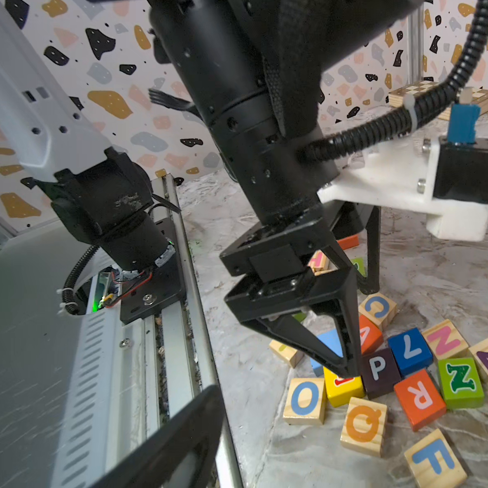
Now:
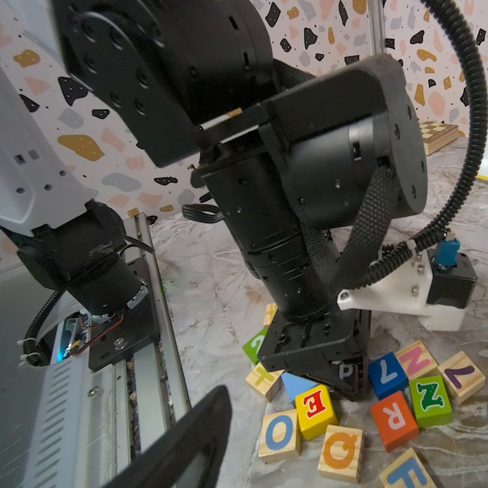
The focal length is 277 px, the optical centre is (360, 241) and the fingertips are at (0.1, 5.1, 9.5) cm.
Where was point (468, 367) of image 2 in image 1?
out of view
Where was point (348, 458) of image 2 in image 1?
[372, 432]
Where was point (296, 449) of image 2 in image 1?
[320, 417]
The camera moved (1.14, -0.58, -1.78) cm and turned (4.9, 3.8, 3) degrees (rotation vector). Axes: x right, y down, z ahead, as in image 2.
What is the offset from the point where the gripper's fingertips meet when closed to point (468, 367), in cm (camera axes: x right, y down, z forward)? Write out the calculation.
Same point in image 1: out of view, so can't triangulate
Estimated depth ≈ 24.6 cm
Right of the camera ≈ 9.6 cm
Down from the camera ≈ 10.4 cm
From the fingertips = (right, down, depth) − fingertips = (9.6, 10.4, 24.6) − (0.1, 5.1, 9.5) = (9.5, 5.3, 15.1) cm
If I closed now, would that point be between the fingertips? no
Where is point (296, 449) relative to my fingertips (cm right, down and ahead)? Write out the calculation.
Same point in image 1: (320, 417)
Lens distortion: small, but non-square pixels can throw off triangulation
Estimated depth ≈ 22.0 cm
Right of the camera ≈ -5.1 cm
Down from the camera ≈ 15.5 cm
From the fingertips = (right, down, depth) − fingertips = (-5.1, 15.5, 22.0) − (0.1, 5.1, 9.5) = (-5.2, 10.4, 12.5) cm
If I closed now, would that point be between the fingertips? no
